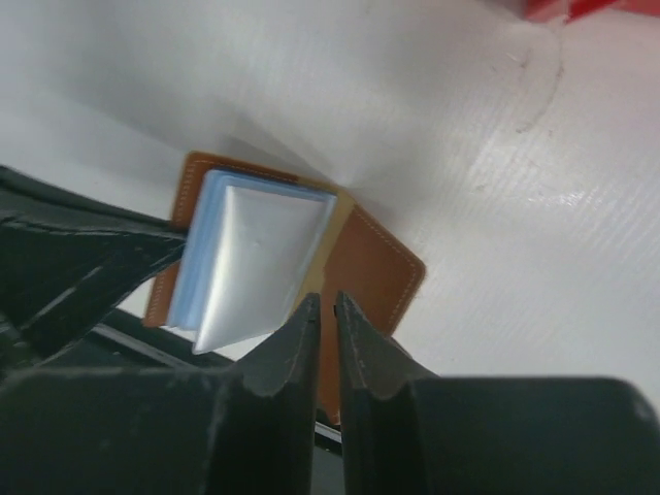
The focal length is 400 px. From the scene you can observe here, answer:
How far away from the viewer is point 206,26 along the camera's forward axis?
20.1cm

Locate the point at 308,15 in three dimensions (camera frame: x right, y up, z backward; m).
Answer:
(-0.011, 0.114, -0.192)

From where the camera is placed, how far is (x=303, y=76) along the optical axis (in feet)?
0.664

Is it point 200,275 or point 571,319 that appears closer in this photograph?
point 200,275

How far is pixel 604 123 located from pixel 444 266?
102mm

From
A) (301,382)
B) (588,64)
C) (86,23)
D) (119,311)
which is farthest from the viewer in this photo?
(119,311)

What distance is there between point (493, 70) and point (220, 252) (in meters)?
0.154

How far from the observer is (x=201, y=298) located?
200 mm

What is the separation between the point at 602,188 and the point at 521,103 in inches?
2.34

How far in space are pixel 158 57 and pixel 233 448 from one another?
0.736 feet

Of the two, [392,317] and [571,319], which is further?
[571,319]

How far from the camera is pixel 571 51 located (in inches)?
7.05

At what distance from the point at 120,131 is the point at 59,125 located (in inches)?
1.55

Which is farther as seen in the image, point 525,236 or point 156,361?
point 156,361

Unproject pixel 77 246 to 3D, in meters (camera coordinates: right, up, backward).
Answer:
(-0.097, 0.002, -0.153)

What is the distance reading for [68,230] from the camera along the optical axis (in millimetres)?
140

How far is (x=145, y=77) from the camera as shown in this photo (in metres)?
0.216

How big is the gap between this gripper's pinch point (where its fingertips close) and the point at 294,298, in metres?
0.092

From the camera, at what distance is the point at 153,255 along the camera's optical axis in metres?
0.183

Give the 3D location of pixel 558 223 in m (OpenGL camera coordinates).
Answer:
(0.118, 0.015, -0.207)

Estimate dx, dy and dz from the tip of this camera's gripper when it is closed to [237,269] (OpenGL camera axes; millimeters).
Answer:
(-45, 9, -49)

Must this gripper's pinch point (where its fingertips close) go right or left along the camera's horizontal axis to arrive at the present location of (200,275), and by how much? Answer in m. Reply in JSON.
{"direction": "left", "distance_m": 0.062}

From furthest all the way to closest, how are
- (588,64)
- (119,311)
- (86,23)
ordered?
(119,311)
(86,23)
(588,64)

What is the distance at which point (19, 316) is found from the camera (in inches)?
5.52

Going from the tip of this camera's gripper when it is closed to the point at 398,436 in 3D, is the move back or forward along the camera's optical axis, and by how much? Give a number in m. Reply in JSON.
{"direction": "back", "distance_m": 0.101}

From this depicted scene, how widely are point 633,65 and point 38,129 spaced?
315 mm

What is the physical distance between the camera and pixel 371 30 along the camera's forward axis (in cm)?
19.0
